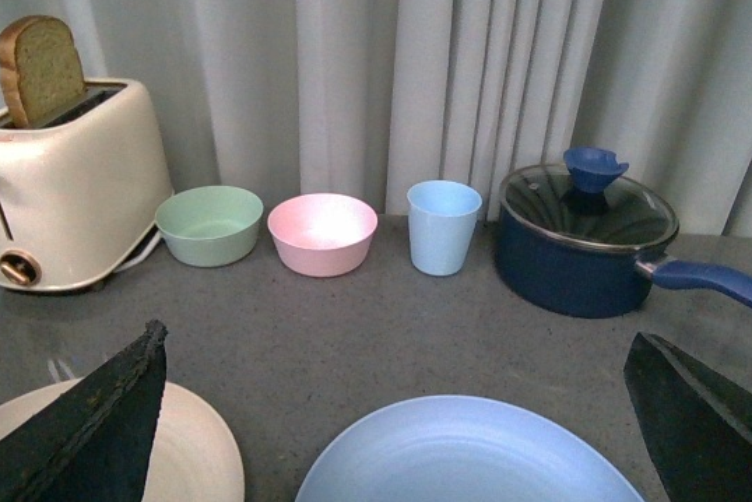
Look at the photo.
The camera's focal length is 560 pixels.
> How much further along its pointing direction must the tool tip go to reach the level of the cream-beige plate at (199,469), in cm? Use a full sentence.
The approach depth from the fingertips to the cream-beige plate at (199,469) is about 15.9 centimeters.
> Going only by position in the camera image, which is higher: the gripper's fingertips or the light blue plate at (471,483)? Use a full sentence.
In the camera image, the gripper's fingertips appear higher than the light blue plate at (471,483).
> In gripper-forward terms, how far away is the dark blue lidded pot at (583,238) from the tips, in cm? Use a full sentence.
Ignoring sideways offset, the dark blue lidded pot at (583,238) is ahead of the fingertips along the gripper's axis by 34.2 centimeters.
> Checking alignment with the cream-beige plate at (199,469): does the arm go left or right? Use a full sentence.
Measured against the claw, the cream-beige plate at (199,469) lies left.
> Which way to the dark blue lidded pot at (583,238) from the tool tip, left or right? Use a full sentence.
To line up with the dark blue lidded pot at (583,238), the gripper must shift right.
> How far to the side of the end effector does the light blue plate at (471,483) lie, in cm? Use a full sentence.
The lateral shift required before the jaws line up with the light blue plate at (471,483) is 7.6 centimeters to the right.
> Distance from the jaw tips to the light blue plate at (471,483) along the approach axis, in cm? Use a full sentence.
Ignoring sideways offset, the light blue plate at (471,483) is ahead of the fingertips along the gripper's axis by 16.0 centimeters.
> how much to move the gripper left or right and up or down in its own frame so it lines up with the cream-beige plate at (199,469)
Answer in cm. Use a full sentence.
The alignment correction needed for the cream-beige plate at (199,469) in the gripper's frame is 10.5 centimeters to the left and 25.4 centimeters down.
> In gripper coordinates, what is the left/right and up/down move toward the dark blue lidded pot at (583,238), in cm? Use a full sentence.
The alignment correction needed for the dark blue lidded pot at (583,238) in the end effector's frame is 20.0 centimeters to the right and 18.6 centimeters down.
